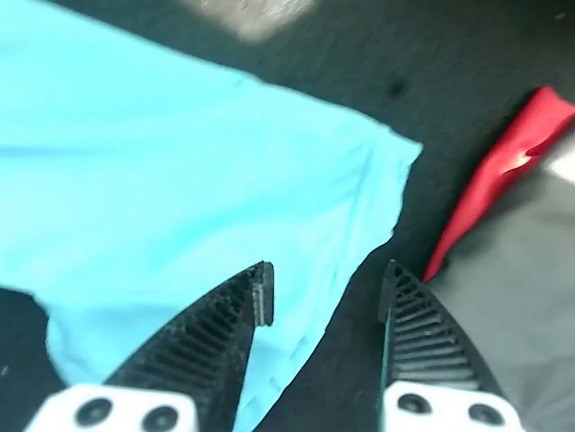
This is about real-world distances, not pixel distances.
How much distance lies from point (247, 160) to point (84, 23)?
10.5cm

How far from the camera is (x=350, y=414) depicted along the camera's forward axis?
259 millimetres

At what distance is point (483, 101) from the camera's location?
228mm

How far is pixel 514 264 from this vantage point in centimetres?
20.1

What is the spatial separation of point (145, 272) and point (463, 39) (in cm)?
21.3

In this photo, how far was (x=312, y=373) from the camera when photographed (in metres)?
0.252

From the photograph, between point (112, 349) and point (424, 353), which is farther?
point (112, 349)

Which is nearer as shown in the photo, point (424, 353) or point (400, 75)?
point (424, 353)

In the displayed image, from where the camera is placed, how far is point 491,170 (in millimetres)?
222

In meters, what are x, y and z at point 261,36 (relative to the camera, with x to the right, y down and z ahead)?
(-0.011, -0.091, 0.216)

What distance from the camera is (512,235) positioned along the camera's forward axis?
202 millimetres

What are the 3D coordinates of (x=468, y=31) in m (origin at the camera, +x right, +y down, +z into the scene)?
(0.100, -0.096, 0.221)

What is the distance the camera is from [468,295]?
0.671 feet

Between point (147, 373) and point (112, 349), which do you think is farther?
point (112, 349)

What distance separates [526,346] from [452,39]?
165 millimetres

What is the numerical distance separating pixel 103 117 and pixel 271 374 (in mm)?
173

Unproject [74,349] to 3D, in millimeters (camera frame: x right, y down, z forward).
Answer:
(-111, 74, 218)

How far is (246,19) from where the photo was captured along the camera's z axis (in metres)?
0.214

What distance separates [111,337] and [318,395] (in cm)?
12.8

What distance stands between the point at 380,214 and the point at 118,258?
14.7 centimetres

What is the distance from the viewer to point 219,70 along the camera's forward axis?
0.707ft
